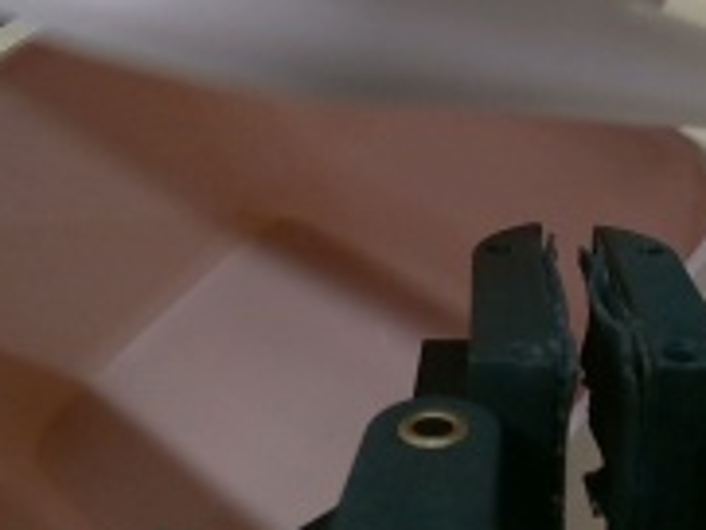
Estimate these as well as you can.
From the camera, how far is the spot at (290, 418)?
31.6 cm

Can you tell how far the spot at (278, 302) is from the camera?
35.2 cm

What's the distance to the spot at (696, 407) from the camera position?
7.2 cm

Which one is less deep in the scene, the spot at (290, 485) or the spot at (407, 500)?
the spot at (407, 500)

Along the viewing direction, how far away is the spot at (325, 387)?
32.0 cm

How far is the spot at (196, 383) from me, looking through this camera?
33.7 cm

